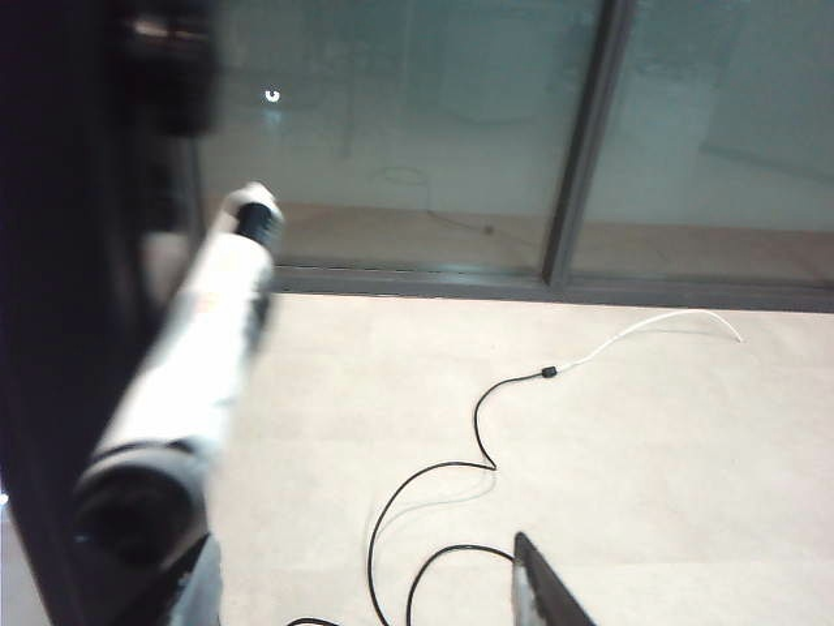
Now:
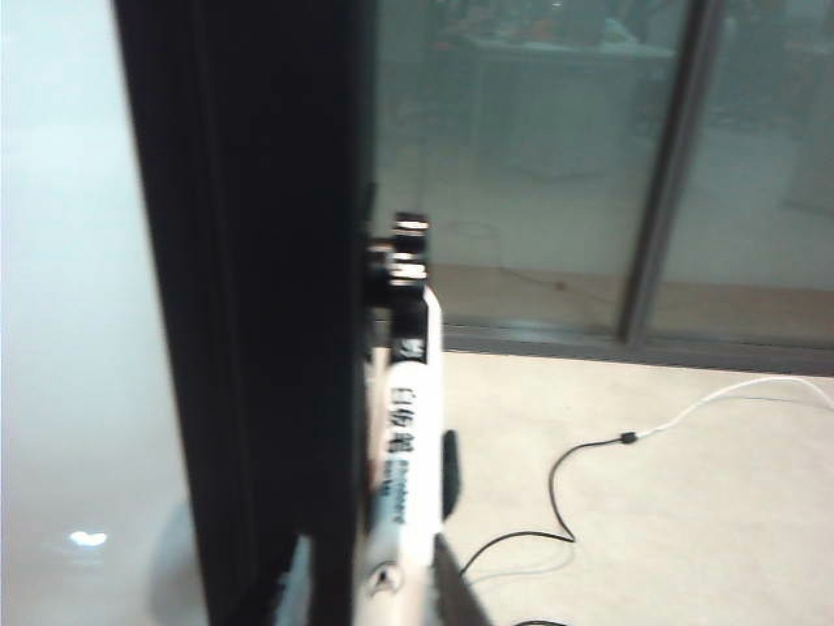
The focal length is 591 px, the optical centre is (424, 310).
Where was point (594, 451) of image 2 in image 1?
[517, 386]
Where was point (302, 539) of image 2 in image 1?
on the gripper
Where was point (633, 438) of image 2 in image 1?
[554, 372]
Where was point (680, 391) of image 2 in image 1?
[600, 328]
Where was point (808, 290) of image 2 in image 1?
[718, 228]
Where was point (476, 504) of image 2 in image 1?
[403, 440]
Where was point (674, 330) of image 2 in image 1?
[595, 270]
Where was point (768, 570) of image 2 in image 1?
[673, 487]
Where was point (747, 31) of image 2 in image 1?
out of view
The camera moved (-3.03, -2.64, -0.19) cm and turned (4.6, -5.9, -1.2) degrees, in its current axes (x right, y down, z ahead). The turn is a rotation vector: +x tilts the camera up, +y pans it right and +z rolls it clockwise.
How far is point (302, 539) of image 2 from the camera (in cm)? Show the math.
Match in image 1: it moves with the camera, so can't triangulate
Depth ≈ 9.5 cm
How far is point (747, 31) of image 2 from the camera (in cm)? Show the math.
Match in image 1: out of view, so can't triangulate
Depth ≈ 139.2 cm
